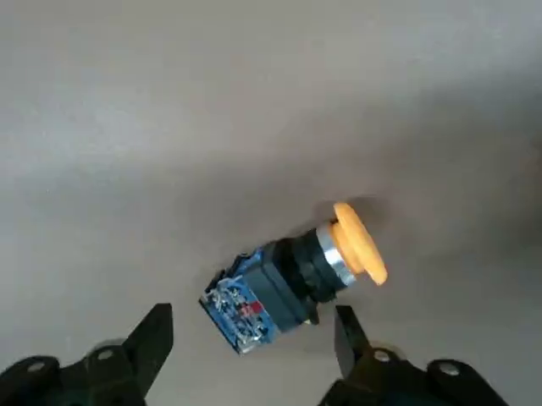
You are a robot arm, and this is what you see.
Q: Say the move that gets the fingers lined up with the orange-capped medicine bottle at 284,283. Reply in plain English.
A: The end effector points straight at the orange-capped medicine bottle at 284,283 after shifting 0.01 meters right and 0.02 meters up.
